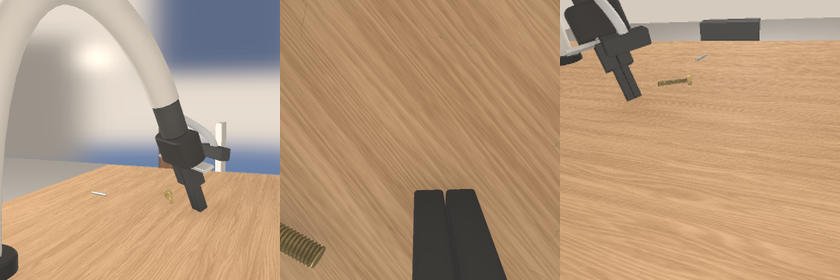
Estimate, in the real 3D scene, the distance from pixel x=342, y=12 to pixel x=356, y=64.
~2.5 centimeters.
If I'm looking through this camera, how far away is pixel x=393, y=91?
~9.7 centimeters.
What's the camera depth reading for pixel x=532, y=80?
~9.2 centimeters.
